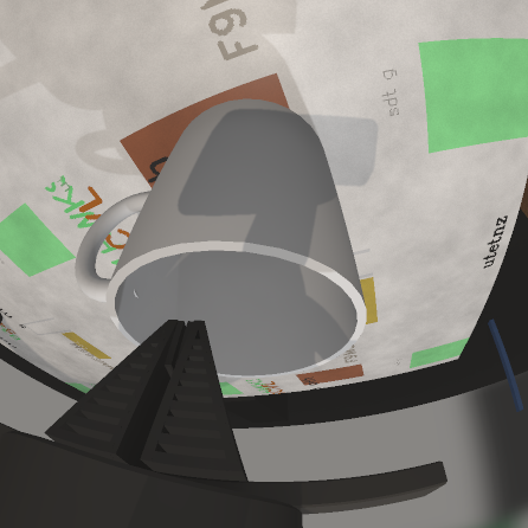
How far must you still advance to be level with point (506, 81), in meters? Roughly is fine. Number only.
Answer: 0.08
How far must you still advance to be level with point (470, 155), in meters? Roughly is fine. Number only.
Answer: 0.09
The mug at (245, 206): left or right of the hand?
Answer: right
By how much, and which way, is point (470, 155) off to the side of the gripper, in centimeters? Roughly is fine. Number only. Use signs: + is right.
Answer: 15
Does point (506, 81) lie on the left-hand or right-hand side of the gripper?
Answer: right
